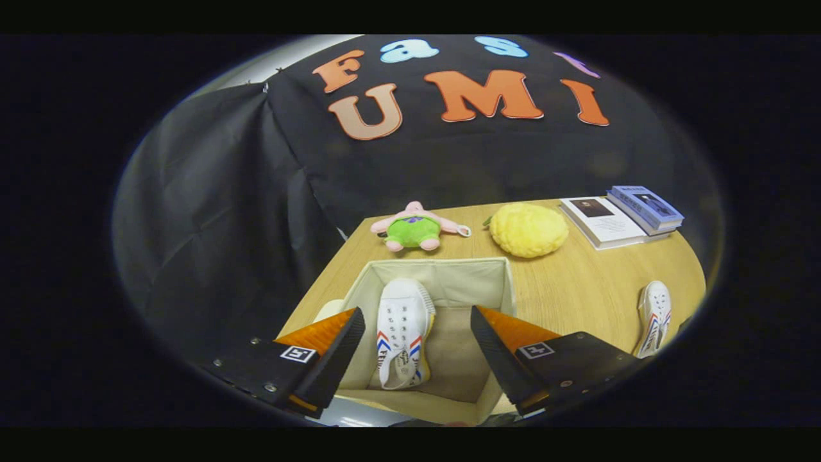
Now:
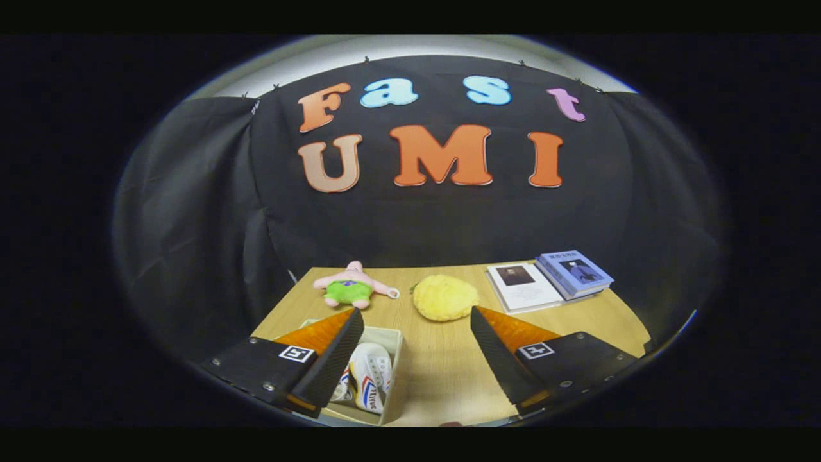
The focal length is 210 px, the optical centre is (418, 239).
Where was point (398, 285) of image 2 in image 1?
[467, 223]
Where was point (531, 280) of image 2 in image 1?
[610, 212]
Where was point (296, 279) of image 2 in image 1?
[346, 236]
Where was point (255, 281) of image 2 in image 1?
[304, 246]
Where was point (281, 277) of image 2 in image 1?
[331, 237]
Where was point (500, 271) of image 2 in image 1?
[575, 203]
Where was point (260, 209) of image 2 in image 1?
[299, 169]
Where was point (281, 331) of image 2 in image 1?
[340, 281]
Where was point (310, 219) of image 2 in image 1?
[360, 166]
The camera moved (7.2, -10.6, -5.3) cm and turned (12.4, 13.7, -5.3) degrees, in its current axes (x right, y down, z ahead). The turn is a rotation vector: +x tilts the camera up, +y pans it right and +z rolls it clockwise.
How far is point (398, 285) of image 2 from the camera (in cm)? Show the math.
Same point in image 1: (467, 223)
Lens distortion: too large to triangulate
Depth by eye ≈ 68.6 cm
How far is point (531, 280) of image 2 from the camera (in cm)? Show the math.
Same point in image 1: (610, 212)
Lens distortion: too large to triangulate
Depth by eye ≈ 63.6 cm
